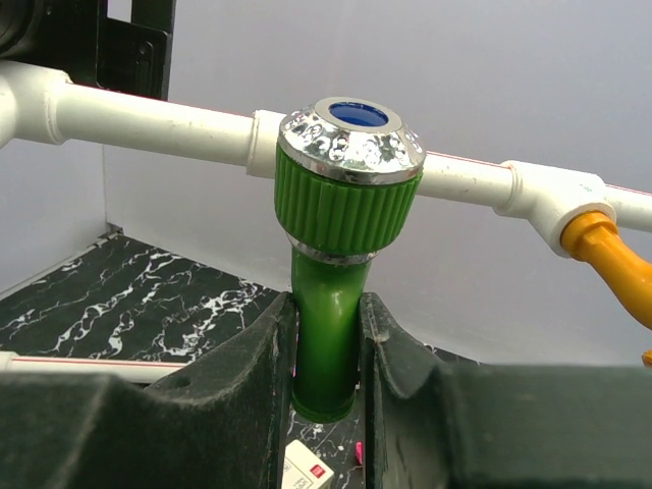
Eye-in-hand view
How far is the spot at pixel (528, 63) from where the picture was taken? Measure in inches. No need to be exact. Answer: 21 inches
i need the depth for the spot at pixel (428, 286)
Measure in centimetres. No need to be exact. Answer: 71 centimetres
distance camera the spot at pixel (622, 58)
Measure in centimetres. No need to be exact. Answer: 51 centimetres
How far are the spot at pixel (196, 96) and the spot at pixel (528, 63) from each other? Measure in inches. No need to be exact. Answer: 19 inches
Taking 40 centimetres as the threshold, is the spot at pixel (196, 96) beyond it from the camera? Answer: yes
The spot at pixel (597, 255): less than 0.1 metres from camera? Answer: no
